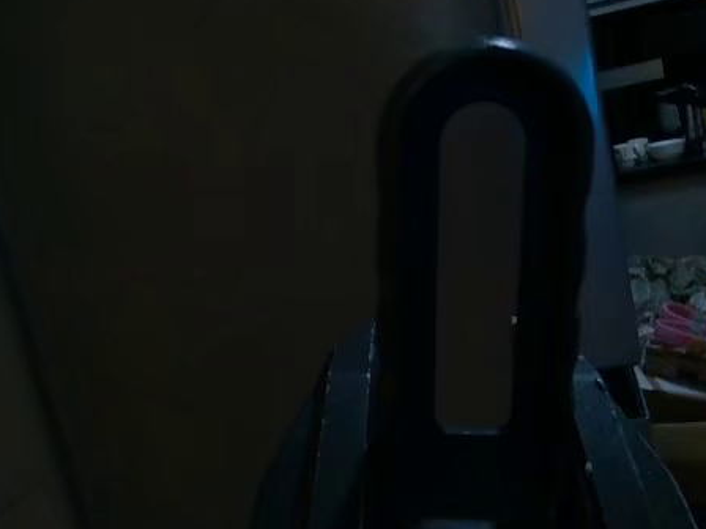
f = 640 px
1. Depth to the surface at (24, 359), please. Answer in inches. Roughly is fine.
24 inches or so.
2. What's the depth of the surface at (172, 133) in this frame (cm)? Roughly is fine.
Looks like 53 centimetres.
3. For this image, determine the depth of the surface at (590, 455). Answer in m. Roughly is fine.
I'd say 0.07 metres.
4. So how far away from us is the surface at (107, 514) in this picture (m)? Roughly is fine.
Depth: 0.62 metres.
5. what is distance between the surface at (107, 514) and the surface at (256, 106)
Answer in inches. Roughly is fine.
Somewhere around 16 inches.
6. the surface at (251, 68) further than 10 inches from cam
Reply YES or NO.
YES
